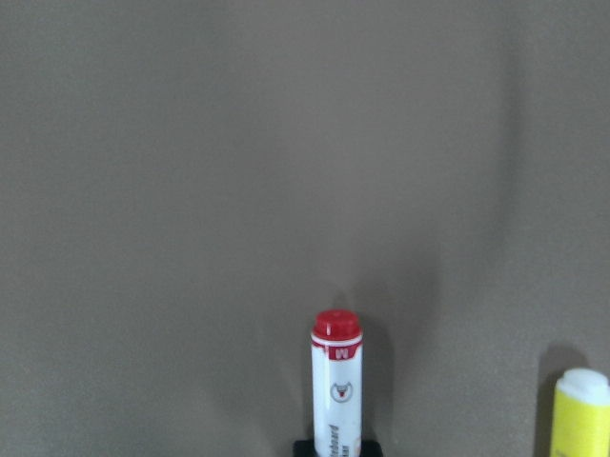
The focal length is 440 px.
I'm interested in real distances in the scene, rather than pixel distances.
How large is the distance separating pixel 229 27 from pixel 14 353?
165 mm

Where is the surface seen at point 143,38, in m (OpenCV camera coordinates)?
(-0.063, -0.075, 0.173)

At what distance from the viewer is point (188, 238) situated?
18.1cm

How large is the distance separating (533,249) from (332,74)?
0.104 m

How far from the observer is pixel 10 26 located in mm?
176

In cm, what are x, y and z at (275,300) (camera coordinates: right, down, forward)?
(-1.2, 2.9, 18.2)

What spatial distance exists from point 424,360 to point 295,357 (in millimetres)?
53

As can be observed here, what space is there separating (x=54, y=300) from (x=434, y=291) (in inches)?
6.22

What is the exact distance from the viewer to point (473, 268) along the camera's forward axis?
176 millimetres

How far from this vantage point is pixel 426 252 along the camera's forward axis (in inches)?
6.93

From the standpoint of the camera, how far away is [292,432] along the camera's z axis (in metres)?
0.186

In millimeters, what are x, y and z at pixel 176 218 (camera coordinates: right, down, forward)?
(-52, -5, 180)

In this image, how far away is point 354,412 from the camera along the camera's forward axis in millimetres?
162

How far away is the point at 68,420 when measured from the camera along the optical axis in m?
0.192

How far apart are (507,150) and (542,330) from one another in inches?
2.89

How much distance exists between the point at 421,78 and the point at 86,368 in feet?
0.599

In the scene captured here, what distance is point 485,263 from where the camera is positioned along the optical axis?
0.175 meters

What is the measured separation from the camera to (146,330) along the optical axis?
0.610ft
